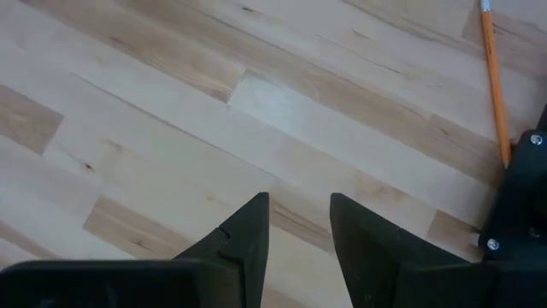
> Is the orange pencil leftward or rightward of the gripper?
Right.
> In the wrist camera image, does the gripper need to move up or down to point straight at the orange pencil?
Up.
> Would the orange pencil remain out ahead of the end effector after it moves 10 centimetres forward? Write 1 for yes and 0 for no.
1
